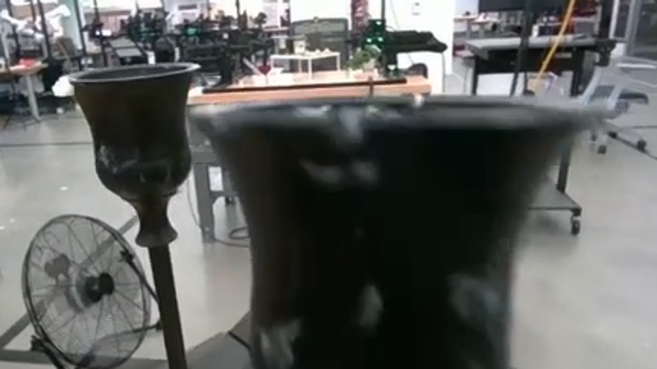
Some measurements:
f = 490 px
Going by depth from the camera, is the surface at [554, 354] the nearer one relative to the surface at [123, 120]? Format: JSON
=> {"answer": false}
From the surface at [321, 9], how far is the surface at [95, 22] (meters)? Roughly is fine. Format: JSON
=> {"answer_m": 2.6}
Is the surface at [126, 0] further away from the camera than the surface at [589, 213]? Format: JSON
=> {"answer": true}
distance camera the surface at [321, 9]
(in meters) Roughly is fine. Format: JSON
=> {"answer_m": 4.7}
